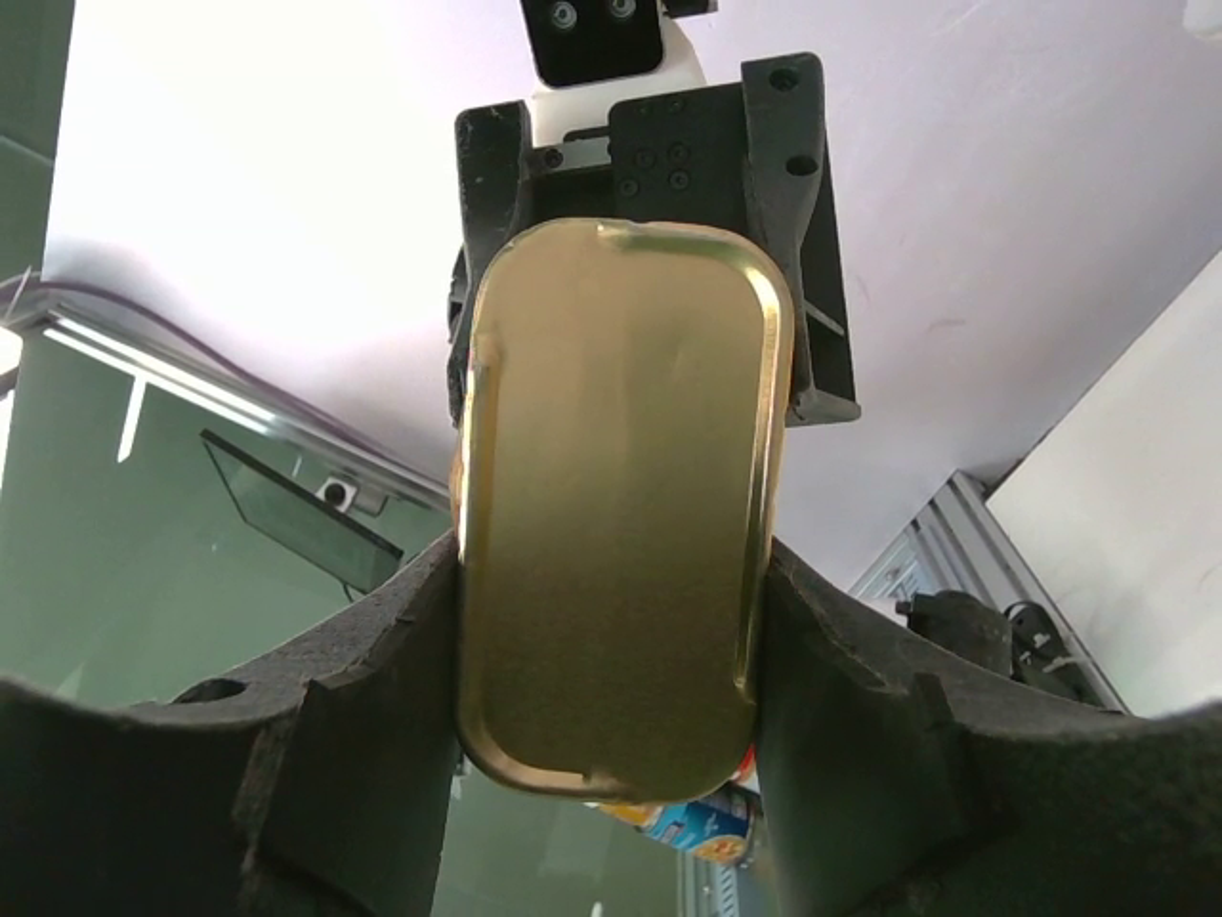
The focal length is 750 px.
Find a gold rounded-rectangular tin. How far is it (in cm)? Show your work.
Location: (634, 344)
Edge pixels: (585, 795), (643, 227)
Span in the image = sqrt((643 - 585)**2 + (795 - 227)**2) = 571 px
Physical span ~ 9.3 cm
Distance = focal length * physical span / span in the image = 750 * 9.3 / 571 = 12.2 cm
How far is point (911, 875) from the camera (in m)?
0.070
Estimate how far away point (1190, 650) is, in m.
0.478
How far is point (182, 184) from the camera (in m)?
0.698
